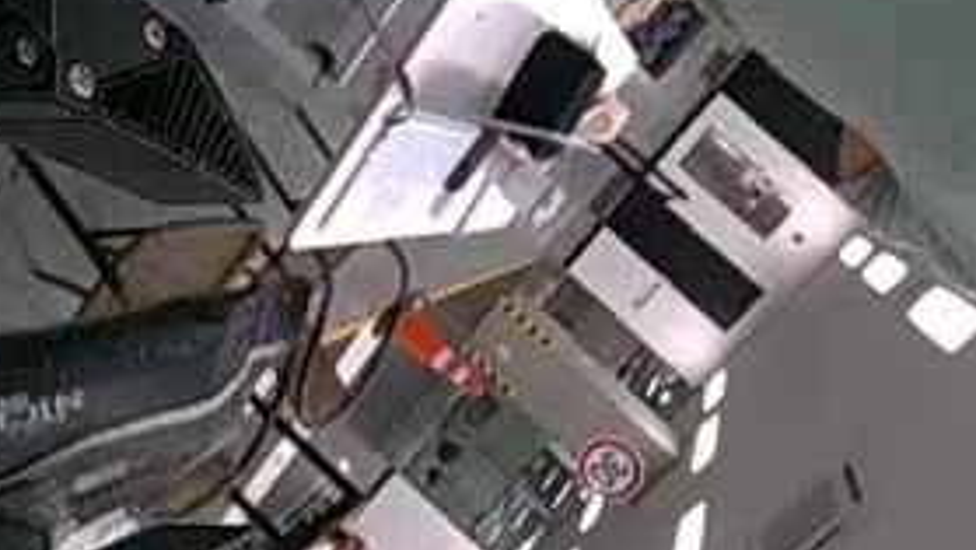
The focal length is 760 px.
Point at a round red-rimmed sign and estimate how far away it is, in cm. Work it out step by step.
Position in the image: (613, 467)
Endpoints: (578, 469), (641, 469)
Size in pixels = 641 - 578 = 63 px
True size ≈ 41.7 cm
Distance from the camera = focal length × true size / size in pixels = 760 × 41.7 / 63 = 503.0 cm
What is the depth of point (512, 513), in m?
9.116
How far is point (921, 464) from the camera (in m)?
3.714
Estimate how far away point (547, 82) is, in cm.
136.7
